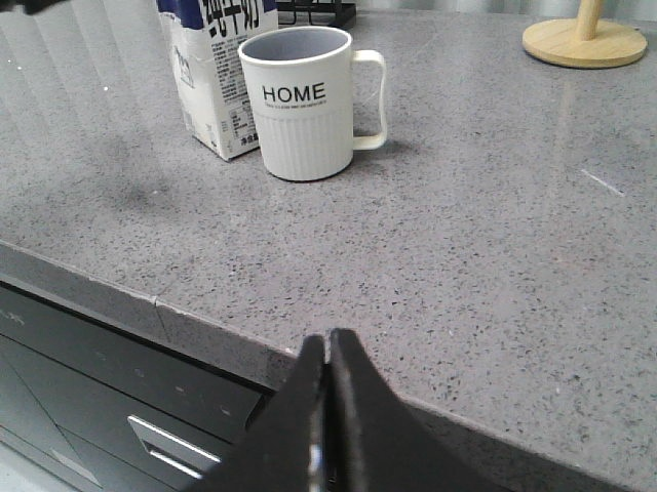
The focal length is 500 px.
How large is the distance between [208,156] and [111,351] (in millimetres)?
181

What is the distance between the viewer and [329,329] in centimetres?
26.4

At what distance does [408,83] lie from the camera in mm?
527

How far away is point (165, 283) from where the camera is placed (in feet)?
1.022

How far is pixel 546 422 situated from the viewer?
0.214 meters

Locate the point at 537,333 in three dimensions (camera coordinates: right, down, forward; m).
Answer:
(0.102, 0.049, 0.251)

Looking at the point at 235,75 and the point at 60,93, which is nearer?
the point at 235,75

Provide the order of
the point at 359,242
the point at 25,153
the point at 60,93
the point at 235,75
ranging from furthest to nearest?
the point at 60,93
the point at 25,153
the point at 235,75
the point at 359,242

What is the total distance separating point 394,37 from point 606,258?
454mm

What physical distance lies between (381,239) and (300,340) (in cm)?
9.4

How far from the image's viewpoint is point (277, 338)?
10.34 inches

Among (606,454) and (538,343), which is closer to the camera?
(606,454)

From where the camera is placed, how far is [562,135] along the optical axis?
16.03 inches

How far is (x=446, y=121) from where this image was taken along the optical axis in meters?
0.448

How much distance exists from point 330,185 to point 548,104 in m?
0.223

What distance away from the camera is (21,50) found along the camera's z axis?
80.2 cm

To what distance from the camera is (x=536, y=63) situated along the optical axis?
1.745ft

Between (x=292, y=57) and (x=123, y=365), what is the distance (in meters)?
0.285

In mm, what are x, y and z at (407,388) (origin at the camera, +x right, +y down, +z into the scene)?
(34, 71, 233)

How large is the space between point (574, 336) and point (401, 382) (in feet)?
0.292

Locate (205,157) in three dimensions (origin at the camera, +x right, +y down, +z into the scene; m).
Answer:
(-0.111, -0.069, 0.442)

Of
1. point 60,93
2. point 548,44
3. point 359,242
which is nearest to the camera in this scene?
point 359,242

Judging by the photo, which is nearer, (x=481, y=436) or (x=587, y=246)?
(x=481, y=436)
